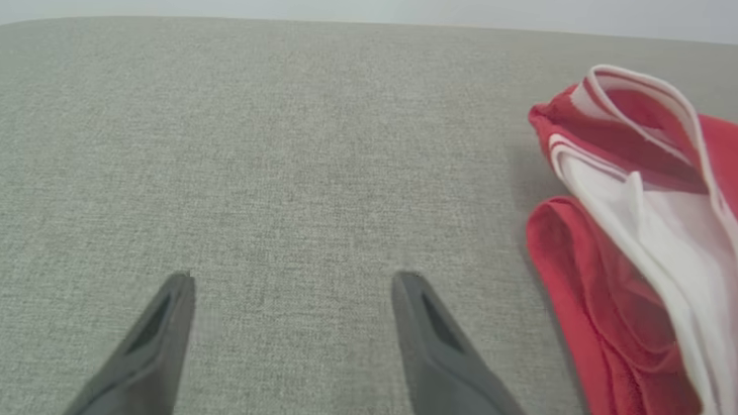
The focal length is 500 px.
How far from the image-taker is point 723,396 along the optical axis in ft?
0.433

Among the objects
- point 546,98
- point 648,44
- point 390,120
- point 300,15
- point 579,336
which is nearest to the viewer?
point 579,336

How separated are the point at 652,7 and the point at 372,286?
617 millimetres

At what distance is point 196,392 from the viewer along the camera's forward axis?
144 millimetres

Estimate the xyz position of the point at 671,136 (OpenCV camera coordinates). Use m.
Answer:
(0.111, -0.025, 0.202)

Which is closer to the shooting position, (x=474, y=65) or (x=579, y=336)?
(x=579, y=336)

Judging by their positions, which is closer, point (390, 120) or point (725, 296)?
point (725, 296)

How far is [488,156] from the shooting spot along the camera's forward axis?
0.829 ft

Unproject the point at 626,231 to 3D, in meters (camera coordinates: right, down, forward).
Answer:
(0.082, 0.008, 0.170)

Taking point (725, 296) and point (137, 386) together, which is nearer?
point (137, 386)

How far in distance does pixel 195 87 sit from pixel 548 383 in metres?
0.242

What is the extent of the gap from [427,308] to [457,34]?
0.334 m

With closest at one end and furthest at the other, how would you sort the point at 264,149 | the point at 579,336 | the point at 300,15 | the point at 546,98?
the point at 579,336 < the point at 264,149 < the point at 546,98 < the point at 300,15

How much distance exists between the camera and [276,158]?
23.5 cm

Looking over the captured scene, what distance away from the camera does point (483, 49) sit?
369 millimetres

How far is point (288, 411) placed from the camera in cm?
14.5

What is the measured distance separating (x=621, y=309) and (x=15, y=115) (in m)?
0.304

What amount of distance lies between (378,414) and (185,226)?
0.108 meters

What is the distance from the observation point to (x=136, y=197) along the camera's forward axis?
0.205 m

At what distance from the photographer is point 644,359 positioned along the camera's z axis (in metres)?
0.156

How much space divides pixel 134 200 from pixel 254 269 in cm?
6.8

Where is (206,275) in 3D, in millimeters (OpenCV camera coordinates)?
(-61, 25, 178)

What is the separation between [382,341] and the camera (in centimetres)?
16.7
